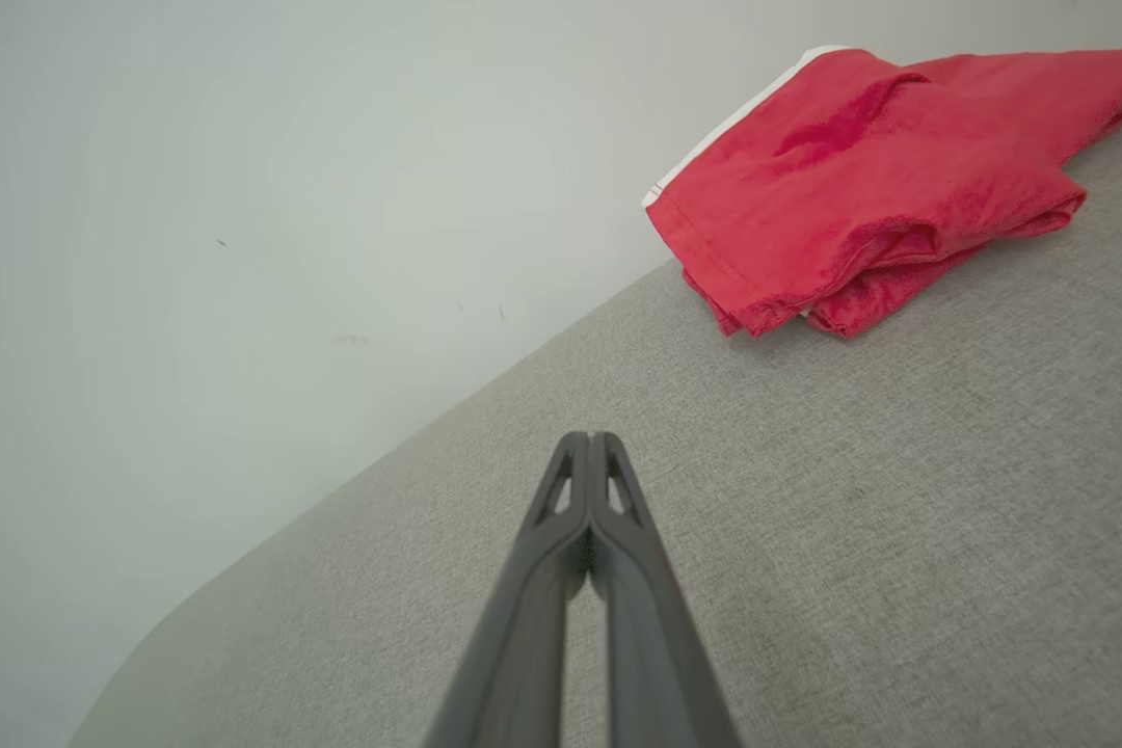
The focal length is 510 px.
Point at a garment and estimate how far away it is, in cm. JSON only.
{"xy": [884, 164], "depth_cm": 23.5}
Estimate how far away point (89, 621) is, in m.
0.806
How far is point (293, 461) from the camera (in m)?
0.692
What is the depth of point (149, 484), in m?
0.689
